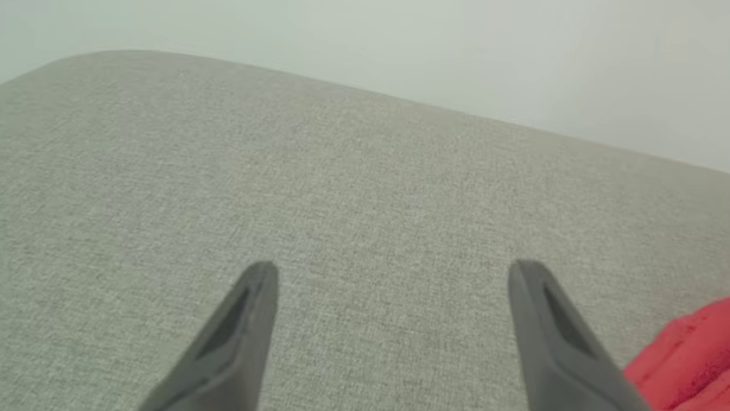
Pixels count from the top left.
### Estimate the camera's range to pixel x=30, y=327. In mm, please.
Approximately 203 millimeters.

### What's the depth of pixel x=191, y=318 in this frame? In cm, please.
It's 21.2 centimeters away.

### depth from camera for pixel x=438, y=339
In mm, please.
Roughly 216 millimeters.

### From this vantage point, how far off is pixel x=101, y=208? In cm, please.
Maybe 26.2 centimeters.

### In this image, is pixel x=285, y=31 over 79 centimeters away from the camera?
No.

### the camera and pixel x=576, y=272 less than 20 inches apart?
Yes.

